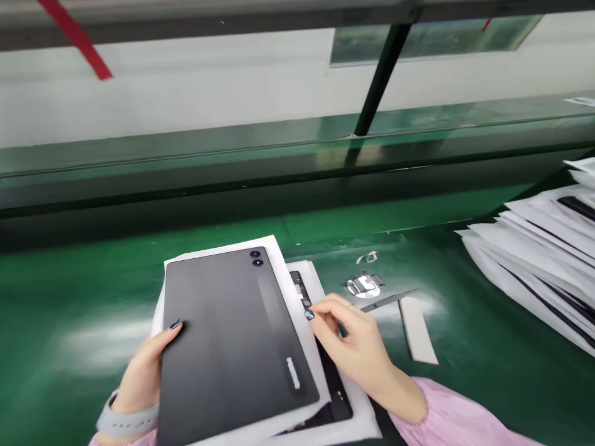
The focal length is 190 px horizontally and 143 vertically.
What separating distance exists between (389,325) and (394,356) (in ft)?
0.164

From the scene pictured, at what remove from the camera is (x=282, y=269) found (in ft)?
0.973

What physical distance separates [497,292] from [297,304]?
392mm

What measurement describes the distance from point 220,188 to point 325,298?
0.516 meters

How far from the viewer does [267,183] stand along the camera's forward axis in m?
0.622

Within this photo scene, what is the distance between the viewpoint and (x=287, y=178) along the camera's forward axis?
62.9cm

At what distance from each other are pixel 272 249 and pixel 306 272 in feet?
0.351

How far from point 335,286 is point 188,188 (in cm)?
54.8

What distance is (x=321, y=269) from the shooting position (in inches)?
15.59

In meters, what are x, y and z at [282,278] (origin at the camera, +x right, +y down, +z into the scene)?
(-0.024, 0.109, 0.284)

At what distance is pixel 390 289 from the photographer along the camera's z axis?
380mm

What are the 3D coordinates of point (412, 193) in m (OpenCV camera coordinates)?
(0.455, -0.156, 0.848)

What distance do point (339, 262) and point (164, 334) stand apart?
1.048 ft

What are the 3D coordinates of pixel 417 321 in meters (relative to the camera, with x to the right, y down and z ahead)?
(0.188, 0.209, 0.340)

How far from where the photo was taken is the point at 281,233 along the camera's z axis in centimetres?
46.3

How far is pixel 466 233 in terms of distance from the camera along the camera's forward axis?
0.463 m

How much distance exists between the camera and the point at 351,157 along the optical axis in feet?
3.374

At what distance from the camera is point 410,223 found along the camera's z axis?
512 mm
